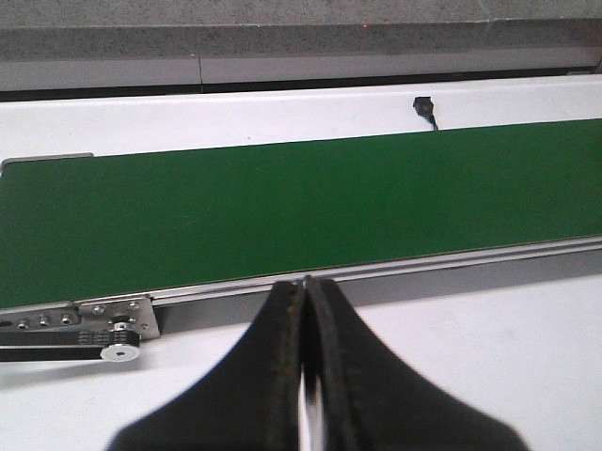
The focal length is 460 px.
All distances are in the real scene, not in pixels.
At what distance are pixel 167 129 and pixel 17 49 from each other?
18.4 centimetres

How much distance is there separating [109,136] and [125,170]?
0.149m

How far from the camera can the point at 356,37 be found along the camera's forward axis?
57.6 cm

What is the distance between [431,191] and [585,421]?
22.0cm

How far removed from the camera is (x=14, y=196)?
1.283 feet

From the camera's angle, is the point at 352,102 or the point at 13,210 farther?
the point at 352,102

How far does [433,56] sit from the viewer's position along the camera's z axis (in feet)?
2.071

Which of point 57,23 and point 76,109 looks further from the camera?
point 76,109

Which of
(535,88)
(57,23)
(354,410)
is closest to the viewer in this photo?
(354,410)

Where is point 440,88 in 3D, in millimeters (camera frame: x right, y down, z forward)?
(195, -163, 652)

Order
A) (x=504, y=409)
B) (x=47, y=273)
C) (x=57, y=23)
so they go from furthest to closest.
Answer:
(x=57, y=23), (x=504, y=409), (x=47, y=273)

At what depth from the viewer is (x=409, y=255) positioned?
37.5 cm

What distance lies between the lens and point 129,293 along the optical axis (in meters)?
0.340

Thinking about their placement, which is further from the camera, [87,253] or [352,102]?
[352,102]

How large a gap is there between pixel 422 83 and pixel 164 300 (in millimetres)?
482

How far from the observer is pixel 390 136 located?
470 millimetres

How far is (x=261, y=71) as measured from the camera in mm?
605

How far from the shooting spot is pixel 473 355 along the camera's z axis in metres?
0.396

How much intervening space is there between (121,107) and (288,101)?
0.687 ft

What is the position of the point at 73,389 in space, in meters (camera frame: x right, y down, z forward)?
(-0.176, 0.143, 0.358)

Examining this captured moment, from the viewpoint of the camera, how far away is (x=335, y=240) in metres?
0.382

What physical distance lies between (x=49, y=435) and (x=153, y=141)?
12.56 inches

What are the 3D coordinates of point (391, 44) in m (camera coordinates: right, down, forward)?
(0.115, -0.205, 0.593)
